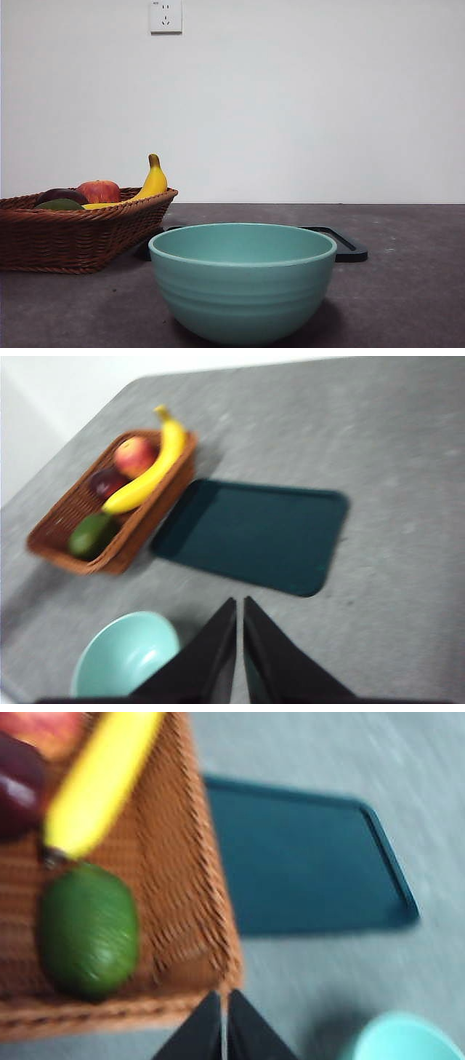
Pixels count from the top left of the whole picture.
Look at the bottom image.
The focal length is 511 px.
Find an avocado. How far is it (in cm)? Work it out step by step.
Position in the image: (88, 931)
Endpoints: (37, 931), (138, 931)
Span in pixels = 138 - 37 = 101 px
True span ≈ 5.6 cm
Depth = focal length × true span / span in pixels = 511 × 5.6 / 101 = 28.3 cm
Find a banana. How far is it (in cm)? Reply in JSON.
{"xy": [110, 752], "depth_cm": 35.7}
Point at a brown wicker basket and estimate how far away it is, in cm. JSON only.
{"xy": [195, 882], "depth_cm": 34.4}
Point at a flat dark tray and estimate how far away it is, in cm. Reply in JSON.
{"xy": [307, 861], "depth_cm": 48.6}
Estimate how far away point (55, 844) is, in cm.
31.4
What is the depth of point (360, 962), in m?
0.45
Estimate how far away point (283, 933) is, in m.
0.43
